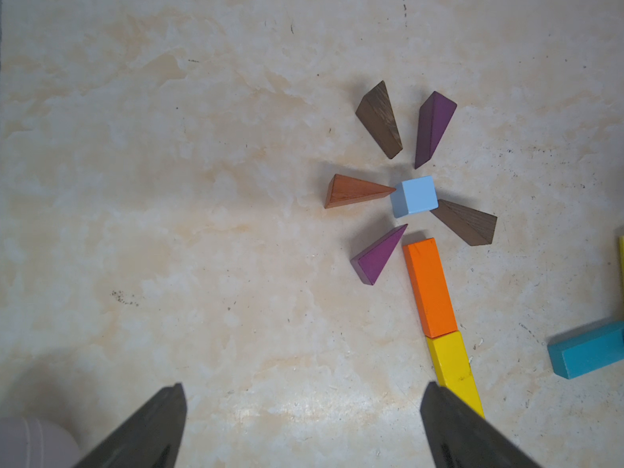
Input: For the fingers to point straight at the light-blue cube at (415,196), how much horizontal and vertical travel is needed?
(A) right 0.110 m; up 0.014 m
(B) left 0.110 m; up 0.014 m
Output: A
Input: I need to center on the yellow bar at (452,371). Shift left or right?
(A) right
(B) left
Output: A
Input: On which side, left or right, of the fingers is the orange bar at (430,286)?
(A) left
(B) right
Output: B
